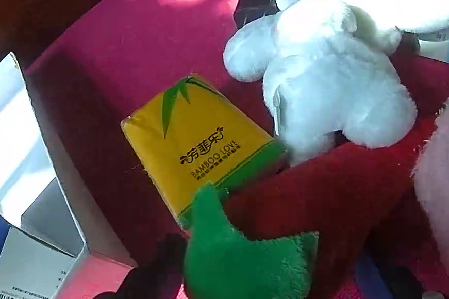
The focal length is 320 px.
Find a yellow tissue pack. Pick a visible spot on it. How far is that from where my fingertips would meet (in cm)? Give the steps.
Where the fingertips would meet: pixel (268, 235), depth: about 13.1 cm
Yellow tissue pack: pixel (199, 144), depth: about 13.4 cm
Forward = object depth - fingertip depth = 13.4 - 13.1 = 0.3 cm
Right of the fingertips: about -2.9 cm
Down from the fingertips: about -3.9 cm
Distance = sqrt(forward^2 + right^2 + down^2) = sqrt(0.3^2 + (-2.9)^2 + (-3.9)^2) = 4.9 cm
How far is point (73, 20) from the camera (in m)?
0.327
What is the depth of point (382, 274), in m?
0.083
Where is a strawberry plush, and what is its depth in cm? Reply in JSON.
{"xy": [272, 216], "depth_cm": 8.9}
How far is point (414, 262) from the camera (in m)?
0.113
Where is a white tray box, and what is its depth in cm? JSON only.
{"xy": [14, 92], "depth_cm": 26.9}
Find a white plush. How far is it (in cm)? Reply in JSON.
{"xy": [334, 61], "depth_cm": 11.0}
